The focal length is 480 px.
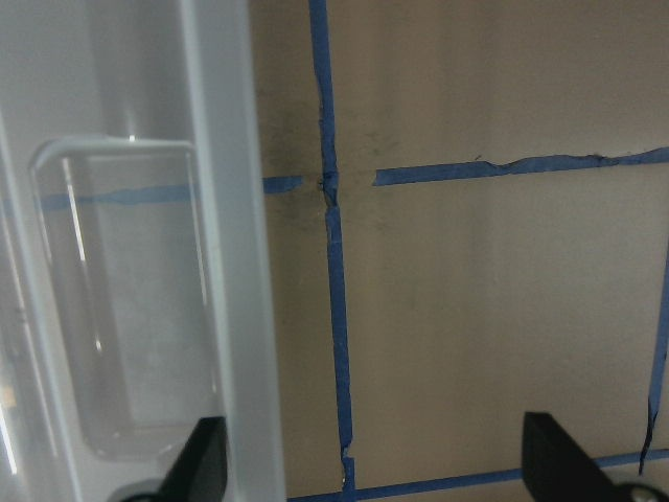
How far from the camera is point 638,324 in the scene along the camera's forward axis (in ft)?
1.164

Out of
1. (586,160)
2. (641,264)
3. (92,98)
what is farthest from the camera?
(641,264)

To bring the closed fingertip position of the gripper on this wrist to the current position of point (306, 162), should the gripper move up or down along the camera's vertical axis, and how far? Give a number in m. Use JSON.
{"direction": "up", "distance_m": 0.113}

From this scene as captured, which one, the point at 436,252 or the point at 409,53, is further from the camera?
the point at 436,252

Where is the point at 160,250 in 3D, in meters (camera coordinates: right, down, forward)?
(-0.114, 0.002, 0.306)

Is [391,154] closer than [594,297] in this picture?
Yes

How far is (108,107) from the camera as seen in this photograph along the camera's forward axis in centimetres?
28.1

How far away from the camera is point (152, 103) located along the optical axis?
0.928ft

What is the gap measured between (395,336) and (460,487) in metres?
0.143

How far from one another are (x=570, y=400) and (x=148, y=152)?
0.345 metres

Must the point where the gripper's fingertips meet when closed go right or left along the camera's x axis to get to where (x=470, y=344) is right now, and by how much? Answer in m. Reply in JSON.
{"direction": "right", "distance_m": 0.082}

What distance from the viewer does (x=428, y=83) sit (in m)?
0.296

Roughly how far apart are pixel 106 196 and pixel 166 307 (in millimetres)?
80

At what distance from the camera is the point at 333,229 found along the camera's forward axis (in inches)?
12.34

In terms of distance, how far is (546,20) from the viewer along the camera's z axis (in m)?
0.293

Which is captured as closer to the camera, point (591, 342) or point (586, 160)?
point (586, 160)

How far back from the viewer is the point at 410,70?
293 mm

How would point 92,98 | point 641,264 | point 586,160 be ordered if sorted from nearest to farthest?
point 92,98, point 586,160, point 641,264

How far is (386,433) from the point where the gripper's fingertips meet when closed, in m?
0.213

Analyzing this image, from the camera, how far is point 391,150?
304 mm

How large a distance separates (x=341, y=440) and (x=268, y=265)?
5.68 inches

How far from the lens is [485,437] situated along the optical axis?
36.7 centimetres

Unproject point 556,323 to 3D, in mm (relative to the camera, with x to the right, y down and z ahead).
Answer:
(155, 55, 348)

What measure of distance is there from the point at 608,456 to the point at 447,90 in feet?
1.031

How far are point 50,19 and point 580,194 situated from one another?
33.8 cm

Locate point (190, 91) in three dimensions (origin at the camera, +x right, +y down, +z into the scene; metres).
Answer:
(-0.088, -0.092, 0.283)

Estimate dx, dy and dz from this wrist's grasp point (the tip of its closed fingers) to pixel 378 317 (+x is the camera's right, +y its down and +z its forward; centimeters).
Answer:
(1.5, -1.2, 17.3)
